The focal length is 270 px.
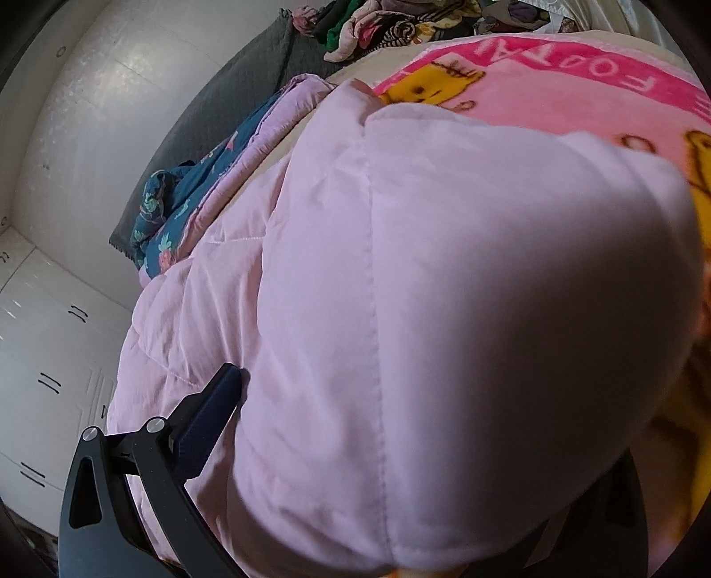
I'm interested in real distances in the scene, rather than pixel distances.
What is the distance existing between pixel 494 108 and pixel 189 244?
3.889ft

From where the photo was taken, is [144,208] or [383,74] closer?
[383,74]

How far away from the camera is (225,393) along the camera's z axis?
8.9cm

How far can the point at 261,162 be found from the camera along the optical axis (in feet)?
3.030

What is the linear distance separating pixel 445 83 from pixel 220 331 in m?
0.345

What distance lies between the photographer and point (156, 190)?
103.3 centimetres

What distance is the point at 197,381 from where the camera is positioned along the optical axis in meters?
0.111

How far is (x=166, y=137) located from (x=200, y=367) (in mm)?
2132

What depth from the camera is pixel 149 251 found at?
3.682 ft

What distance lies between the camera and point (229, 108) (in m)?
1.325

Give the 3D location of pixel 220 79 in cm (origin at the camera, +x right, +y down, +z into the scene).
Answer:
(-88.5, -140.5, 123.5)

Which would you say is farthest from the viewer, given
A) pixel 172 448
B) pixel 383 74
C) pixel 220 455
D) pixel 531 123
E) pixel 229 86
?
pixel 229 86

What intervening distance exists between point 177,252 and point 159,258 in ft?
0.511

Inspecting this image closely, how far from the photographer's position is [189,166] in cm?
135.3

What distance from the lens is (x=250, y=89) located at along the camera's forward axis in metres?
1.287

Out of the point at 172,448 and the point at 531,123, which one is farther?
the point at 531,123

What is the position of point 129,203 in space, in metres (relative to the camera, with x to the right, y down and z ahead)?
(-1.753, -0.682, 1.500)
